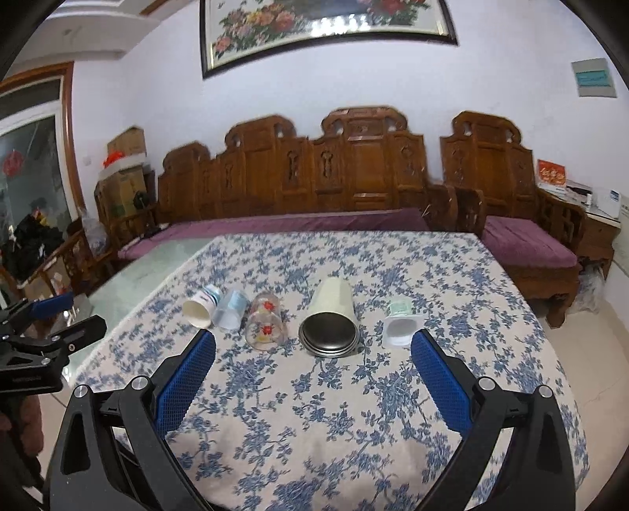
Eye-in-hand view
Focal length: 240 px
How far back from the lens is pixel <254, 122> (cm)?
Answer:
About 140.2 centimetres.
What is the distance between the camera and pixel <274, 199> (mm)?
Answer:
About 1535 millimetres.
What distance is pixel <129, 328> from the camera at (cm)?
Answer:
About 46.5 centimetres.
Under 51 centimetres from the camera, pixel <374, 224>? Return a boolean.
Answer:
False
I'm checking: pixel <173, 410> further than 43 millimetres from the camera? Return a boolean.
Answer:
True
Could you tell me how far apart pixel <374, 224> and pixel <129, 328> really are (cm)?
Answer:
About 109.6 centimetres.
